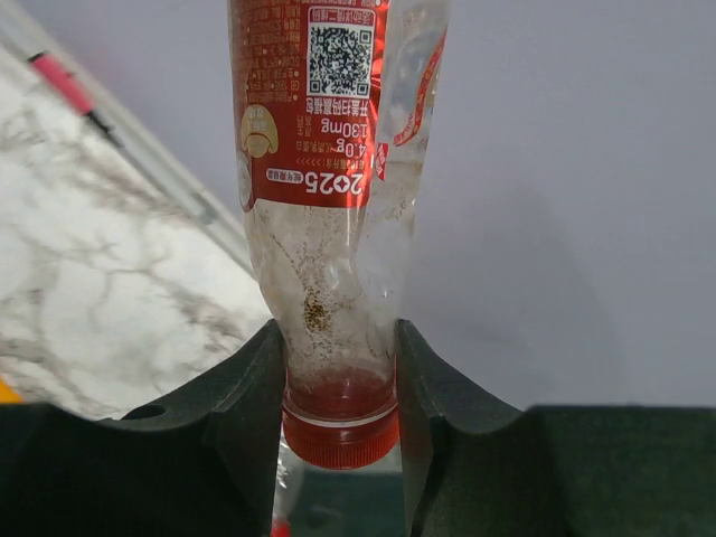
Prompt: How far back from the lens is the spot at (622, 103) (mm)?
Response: 319

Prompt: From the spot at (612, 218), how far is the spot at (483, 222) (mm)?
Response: 114

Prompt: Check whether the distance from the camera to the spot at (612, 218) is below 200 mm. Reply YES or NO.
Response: NO.

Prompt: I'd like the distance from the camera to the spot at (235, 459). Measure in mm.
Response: 78

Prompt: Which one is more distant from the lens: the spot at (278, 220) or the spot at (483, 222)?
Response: spot at (483, 222)

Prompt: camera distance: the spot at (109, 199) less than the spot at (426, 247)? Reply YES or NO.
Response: YES.

